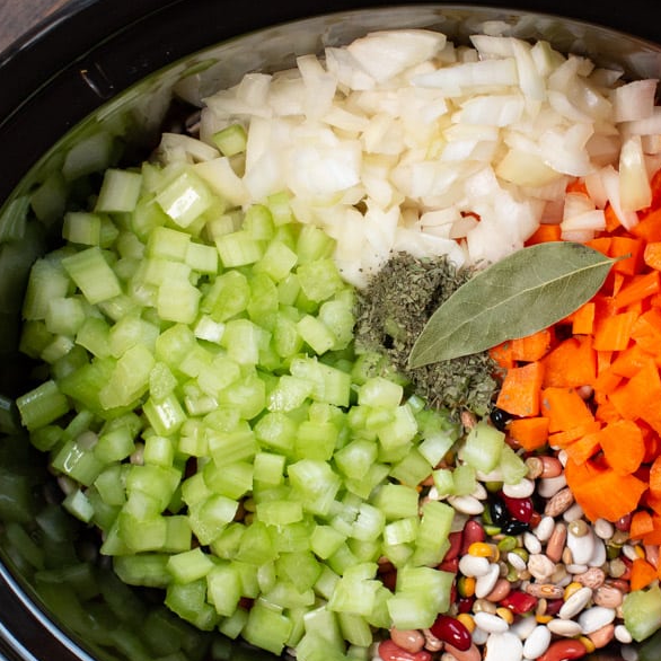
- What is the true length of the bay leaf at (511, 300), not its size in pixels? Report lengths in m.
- Approx. 0.064 meters.
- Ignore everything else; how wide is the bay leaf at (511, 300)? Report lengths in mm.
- Approx. 23 millimeters.
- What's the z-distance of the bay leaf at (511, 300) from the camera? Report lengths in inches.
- Approx. 15.8 inches.
